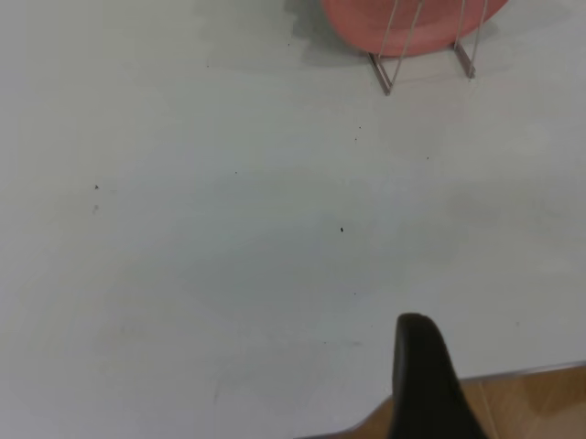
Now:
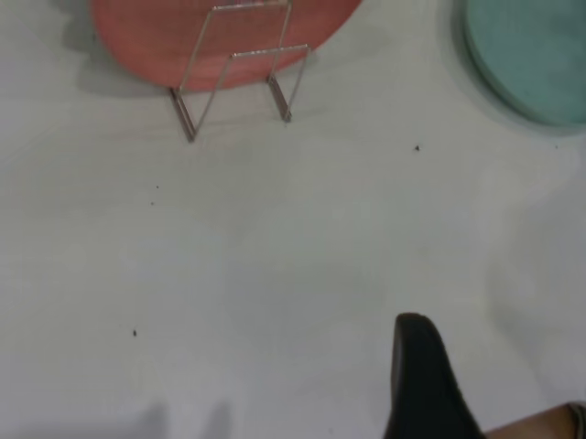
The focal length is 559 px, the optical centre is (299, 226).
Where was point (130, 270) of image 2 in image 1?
[339, 186]
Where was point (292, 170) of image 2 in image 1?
[476, 115]
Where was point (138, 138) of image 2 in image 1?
[346, 94]
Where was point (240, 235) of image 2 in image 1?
[429, 164]
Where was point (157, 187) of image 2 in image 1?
[360, 128]
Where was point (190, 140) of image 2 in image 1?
[387, 93]
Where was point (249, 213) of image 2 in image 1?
[437, 147]
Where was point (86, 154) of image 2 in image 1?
[307, 106]
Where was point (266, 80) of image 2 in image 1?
[452, 46]
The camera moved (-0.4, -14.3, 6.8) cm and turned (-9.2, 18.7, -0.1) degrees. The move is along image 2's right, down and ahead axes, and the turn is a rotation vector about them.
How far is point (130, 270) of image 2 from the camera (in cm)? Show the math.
Same point in image 1: (339, 186)
Lens distortion: small
With the camera's turn undone = (339, 186) rotated by (9.2, -18.7, 0.1) degrees = (152, 90)
Parallax in y = 90 − 270 = -180 px
Pixels from centre = 90 − 226 = -136 px
Depth = (focal length × move down − pixels from centre × move ahead) ÷ parallax = (559 × (-14.3) − (-136) × 6.8) ÷ (-180) = (-7993.7 − (-924.8)) ÷ (-180) = -7068.9 ÷ (-180) = 39.3 cm
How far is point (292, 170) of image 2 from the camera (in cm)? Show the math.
Same point in image 1: (476, 115)
Lens distortion: small
With the camera's turn undone = (476, 115) rotated by (9.2, -18.7, 0.1) degrees = (291, 25)
Parallax in y = 25 − 170 = -145 px
Pixels from centre = 25 − 226 = -201 px
Depth = (focal length × move down − pixels from centre × move ahead) ÷ parallax = (559 × (-14.3) − (-201) × 6.8) ÷ (-145) = (-7993.7 − (-1366.8)) ÷ (-145) = -6626.9 ÷ (-145) = 45.7 cm
